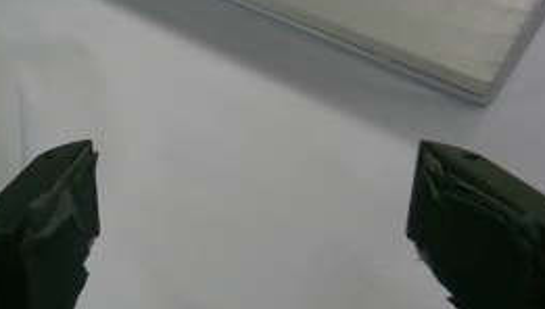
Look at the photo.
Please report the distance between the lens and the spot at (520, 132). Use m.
about 0.243 meters
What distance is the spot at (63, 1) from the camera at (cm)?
about 29.8 centimeters
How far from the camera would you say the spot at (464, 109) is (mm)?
about 250 millimeters
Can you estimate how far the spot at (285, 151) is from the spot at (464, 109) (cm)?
about 9.8 centimeters
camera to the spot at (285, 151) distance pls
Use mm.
about 231 millimeters
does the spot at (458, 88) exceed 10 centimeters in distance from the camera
yes
